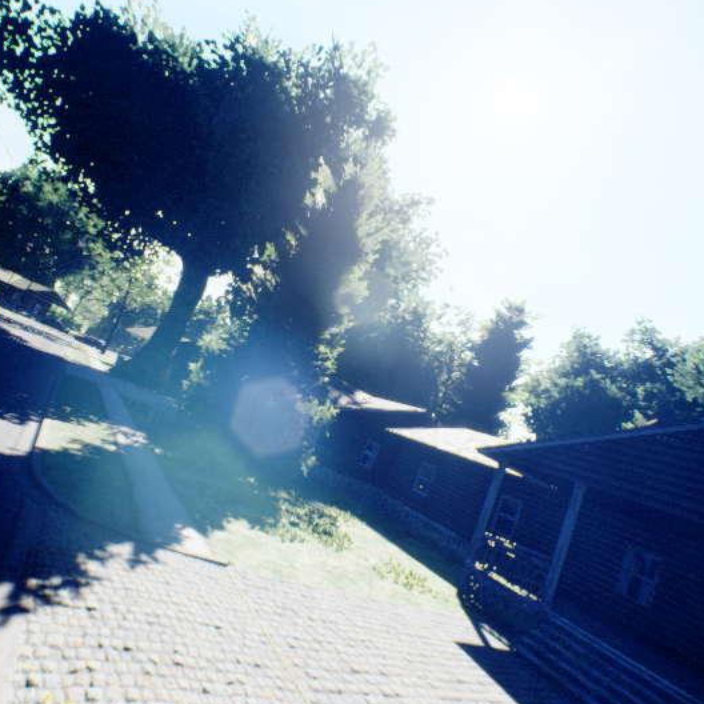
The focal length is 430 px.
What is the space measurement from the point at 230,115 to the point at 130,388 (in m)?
21.0

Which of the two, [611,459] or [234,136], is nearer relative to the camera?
[611,459]

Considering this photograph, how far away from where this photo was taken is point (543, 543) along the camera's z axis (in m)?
17.3

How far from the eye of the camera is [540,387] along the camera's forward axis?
192 ft

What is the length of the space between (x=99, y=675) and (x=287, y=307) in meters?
13.2

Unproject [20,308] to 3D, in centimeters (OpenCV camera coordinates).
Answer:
(-6147, -811, 7486)

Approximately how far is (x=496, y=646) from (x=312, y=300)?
1154 centimetres

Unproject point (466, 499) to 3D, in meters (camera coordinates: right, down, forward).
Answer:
(5.30, 6.94, 20.66)

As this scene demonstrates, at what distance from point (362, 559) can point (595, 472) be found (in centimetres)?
701

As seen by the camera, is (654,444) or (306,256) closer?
(654,444)

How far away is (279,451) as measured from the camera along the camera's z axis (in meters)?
16.2

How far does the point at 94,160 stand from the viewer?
28.9 meters

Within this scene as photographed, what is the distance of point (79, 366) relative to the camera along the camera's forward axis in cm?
3085

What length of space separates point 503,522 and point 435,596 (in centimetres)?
1947

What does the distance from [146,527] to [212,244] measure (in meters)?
29.2

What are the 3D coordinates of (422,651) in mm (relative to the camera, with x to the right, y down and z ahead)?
(1276, 5585, 8144)

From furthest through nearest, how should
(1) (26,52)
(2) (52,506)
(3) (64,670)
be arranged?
(1) (26,52), (2) (52,506), (3) (64,670)

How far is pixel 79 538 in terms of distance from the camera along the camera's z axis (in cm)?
630

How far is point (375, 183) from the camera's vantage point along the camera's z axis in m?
17.4

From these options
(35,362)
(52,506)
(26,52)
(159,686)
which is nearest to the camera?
(159,686)

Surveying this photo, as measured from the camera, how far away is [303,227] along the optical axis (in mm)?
17145

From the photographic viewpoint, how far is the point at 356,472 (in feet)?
85.3

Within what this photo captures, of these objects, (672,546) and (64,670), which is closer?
(64,670)
